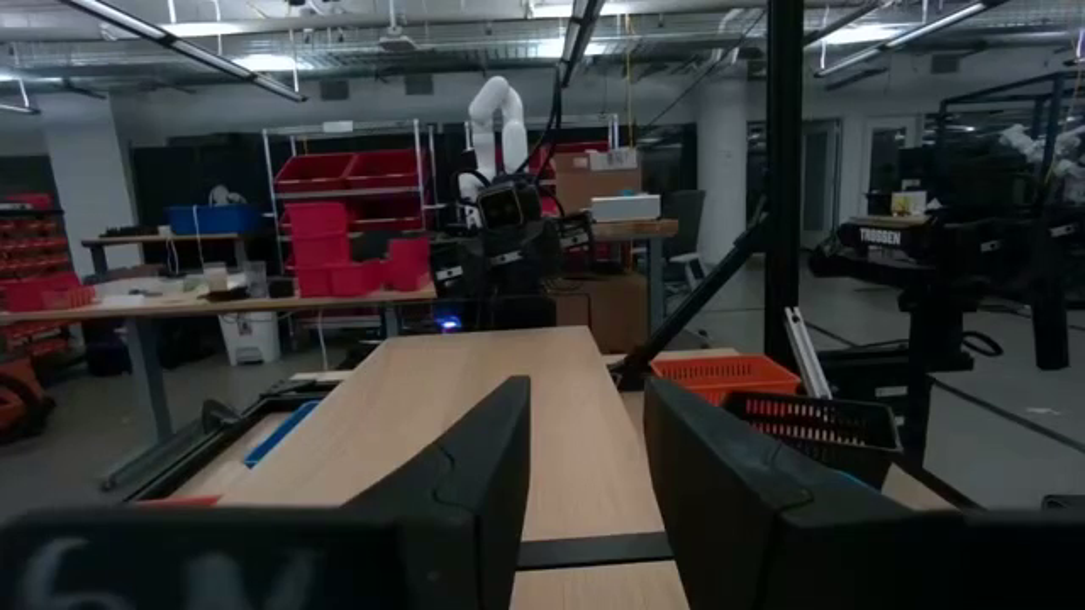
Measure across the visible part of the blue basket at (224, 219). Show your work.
True span: about 66.9 cm
Opposite edges: (170, 220), (260, 217)
Span in pixels = sqrt((260 - 170)^2 + (220 - 217)^2) = 90 px
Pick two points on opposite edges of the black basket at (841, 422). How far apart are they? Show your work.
True span: about 15.1 cm
Opposite edges: (764, 393), (898, 455)
Span in pixels = sqrt((898 - 764)^2 + (455 - 393)^2) = 148 px
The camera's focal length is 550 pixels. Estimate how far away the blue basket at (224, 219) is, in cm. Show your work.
Distance = focal length * true span / span in pixels = 550 * 66.9 / 90 = 408.8 cm
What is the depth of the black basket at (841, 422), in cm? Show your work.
Distance = focal length * true span / span in pixels = 550 * 15.1 / 148 = 56.1 cm
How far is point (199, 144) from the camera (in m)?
4.625
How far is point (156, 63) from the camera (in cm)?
466.0
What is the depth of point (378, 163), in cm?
445.7
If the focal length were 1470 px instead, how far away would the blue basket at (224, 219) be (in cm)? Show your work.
Distance = focal length * true span / span in pixels = 1470 * 66.9 / 90 = 1092.7 cm
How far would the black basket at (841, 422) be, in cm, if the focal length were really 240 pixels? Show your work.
Distance = focal length * true span / span in pixels = 240 * 15.1 / 148 = 24.5 cm
